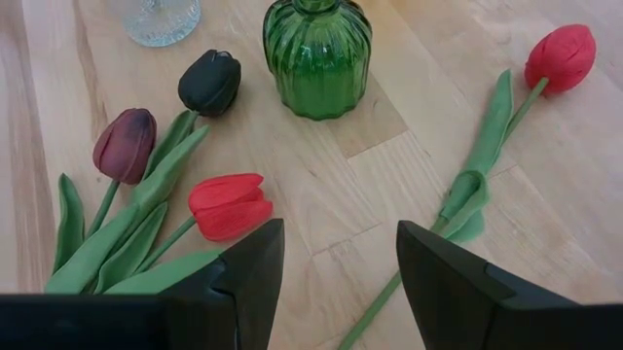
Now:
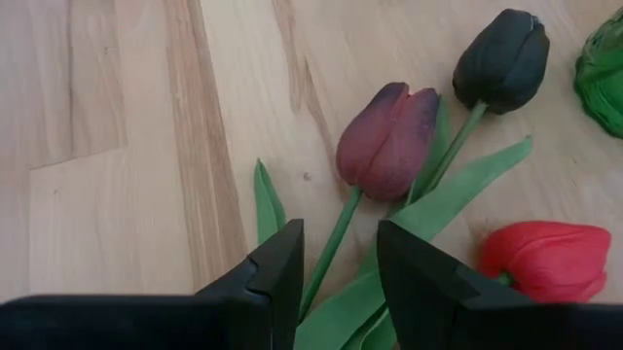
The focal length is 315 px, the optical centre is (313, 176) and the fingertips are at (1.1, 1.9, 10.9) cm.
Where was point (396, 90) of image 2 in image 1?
[120, 115]
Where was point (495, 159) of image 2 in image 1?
[184, 143]
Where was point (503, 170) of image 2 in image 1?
[187, 149]
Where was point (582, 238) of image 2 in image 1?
[231, 181]
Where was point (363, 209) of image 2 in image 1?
[121, 190]
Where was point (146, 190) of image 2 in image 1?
out of view
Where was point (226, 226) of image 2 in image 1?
[43, 224]
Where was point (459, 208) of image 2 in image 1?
[165, 177]
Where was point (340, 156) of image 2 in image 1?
[94, 160]
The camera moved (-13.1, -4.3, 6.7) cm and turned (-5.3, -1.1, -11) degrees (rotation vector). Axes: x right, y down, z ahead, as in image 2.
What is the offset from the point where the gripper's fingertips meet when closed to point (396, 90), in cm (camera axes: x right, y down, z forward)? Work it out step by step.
Match in image 1: (120, 115)
Lens distortion: small
Without the rotation = (120, 115) rotated by (5.3, 1.1, 11) degrees = (141, 49)
Parallax in x = 141 − 396 = -255 px
Pixels from centre = 141 − 313 = -172 px
Depth = (focal length × move right − pixels from centre × move ahead) ÷ parallax = (315 × (-13.1) − (-172) × 6.7) ÷ (-255) = (-4126.5 − (-1152.4)) ÷ (-255) = -2974.1 ÷ (-255) = 11.7 cm
Right of the camera = (x − centre x) × depth ÷ focal length = (396 − 313) × 11.7 ÷ 315 = 3.1 cm
Down from the camera = (y − centre y) × depth ÷ focal length = (90 − 176) × 11.7 ÷ 315 = -3.2 cm
Offset = (right, down, depth) − fingertips = (3.1, -3.2, 11.7) − (1.1, 1.9, 10.9) = (2.0, -5.1, 0.8) cm
Would the fingertips close on that exact spot? no
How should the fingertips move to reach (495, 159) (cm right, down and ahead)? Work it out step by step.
Match in image 1: (184, 143)
Lens distortion: small
Without the rotation = (184, 143) rotated by (5.3, 1.1, 11) degrees = (200, 90)
Parallax in x = 200 − 495 = -295 px
Pixels from centre = 200 − 313 = -113 px
Depth = (focal length × move right − pixels from centre × move ahead) ÷ parallax = (315 × (-13.1) − (-113) × 6.7) ÷ (-295) = (-4126.5 − (-757.1)) ÷ (-295) = -3369.4 ÷ (-295) = 11.4 cm
Right of the camera = (x − centre x) × depth ÷ focal length = (495 − 313) × 11.4 ÷ 315 = 6.6 cm
Down from the camera = (y − centre y) × depth ÷ focal length = (159 − 176) × 11.4 ÷ 315 = -0.6 cm
Offset = (right, down, depth) − fingertips = (6.6, -0.6, 11.4) − (1.1, 1.9, 10.9) = (5.5, -2.5, 0.5) cm
Would the fingertips close on that exact spot? no
